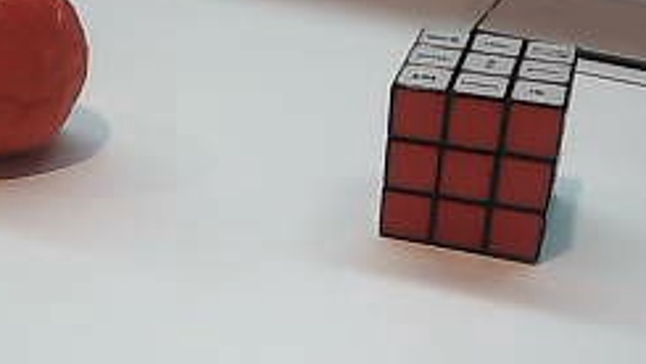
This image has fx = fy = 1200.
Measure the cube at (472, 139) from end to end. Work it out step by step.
Real size ≈ 7.8 cm
Edge pixels: (455, 245), (491, 31)
Size in pixels = √((491 - 455)² + (245 - 31)²) = 217 px
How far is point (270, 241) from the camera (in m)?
0.416
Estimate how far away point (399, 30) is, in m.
0.589
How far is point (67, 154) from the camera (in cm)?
46.0
